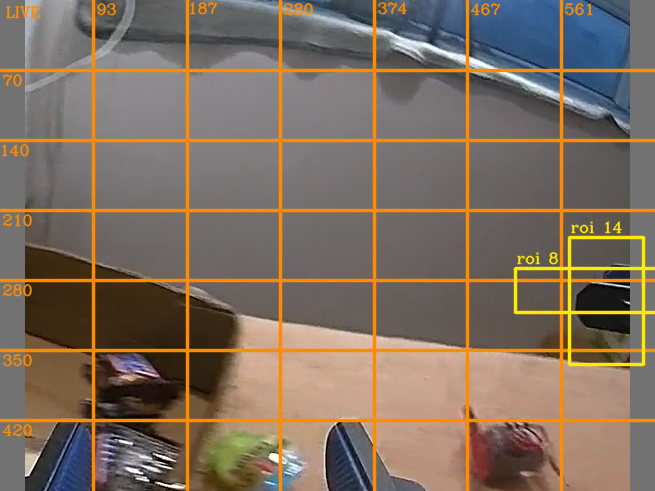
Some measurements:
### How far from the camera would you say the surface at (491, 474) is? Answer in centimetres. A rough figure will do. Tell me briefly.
Maybe 31 cm.

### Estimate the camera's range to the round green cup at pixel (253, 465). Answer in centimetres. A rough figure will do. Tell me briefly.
Estimated at 25 cm.

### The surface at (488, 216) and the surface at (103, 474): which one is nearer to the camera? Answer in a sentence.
The surface at (103, 474) is nearer the lens.

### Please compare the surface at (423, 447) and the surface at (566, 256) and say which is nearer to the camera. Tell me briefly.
Going with the surface at (423, 447).

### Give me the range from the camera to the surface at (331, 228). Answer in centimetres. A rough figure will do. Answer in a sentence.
I'd estimate 83 cm.

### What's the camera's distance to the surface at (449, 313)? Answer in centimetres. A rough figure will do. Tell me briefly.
About 95 cm.

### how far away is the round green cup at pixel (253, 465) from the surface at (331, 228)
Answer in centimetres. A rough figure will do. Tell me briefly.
About 60 cm, straight-line.

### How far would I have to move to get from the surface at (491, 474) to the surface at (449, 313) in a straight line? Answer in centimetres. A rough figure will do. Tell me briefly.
Looks like 66 cm.

